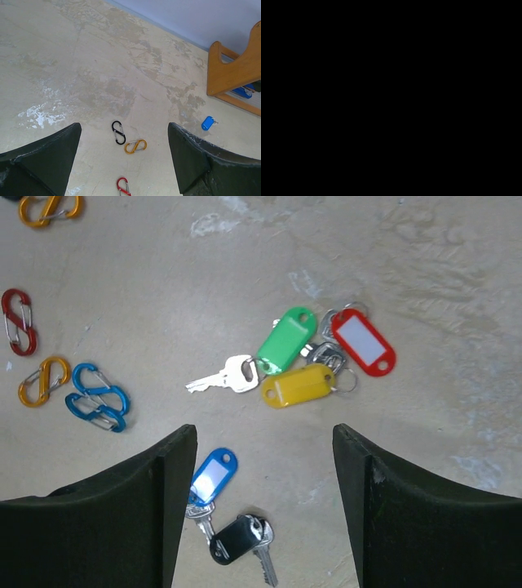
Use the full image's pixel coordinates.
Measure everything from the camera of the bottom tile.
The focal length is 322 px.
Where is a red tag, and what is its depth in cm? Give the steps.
Position in the image: (364, 341)
Edge pixels: (336, 312), (388, 372)
Span in pixels = √((388 − 336)² + (372 − 312)²) = 79 px
True span ≈ 4.9 cm
Distance = focal length × true span ÷ span in pixels = 322 × 4.9 ÷ 79 = 20.0 cm
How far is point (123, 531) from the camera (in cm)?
7.4
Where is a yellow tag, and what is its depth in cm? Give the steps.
Position in the image: (298, 385)
Edge pixels: (261, 395), (334, 376)
Span in pixels = √((334 − 261)² + (395 − 376)²) = 75 px
True span ≈ 5.0 cm
Distance = focal length × true span ÷ span in pixels = 322 × 5.0 ÷ 75 = 21.5 cm
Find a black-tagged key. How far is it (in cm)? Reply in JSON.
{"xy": [239, 542], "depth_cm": 22.5}
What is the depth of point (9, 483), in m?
0.267
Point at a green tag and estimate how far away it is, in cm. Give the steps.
Position in the image: (286, 340)
Edge pixels: (262, 371), (309, 310)
Span in pixels = √((309 − 262)² + (371 − 310)²) = 77 px
True span ≈ 4.9 cm
Distance = focal length × true span ÷ span in pixels = 322 × 4.9 ÷ 77 = 20.5 cm
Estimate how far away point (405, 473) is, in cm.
8.7
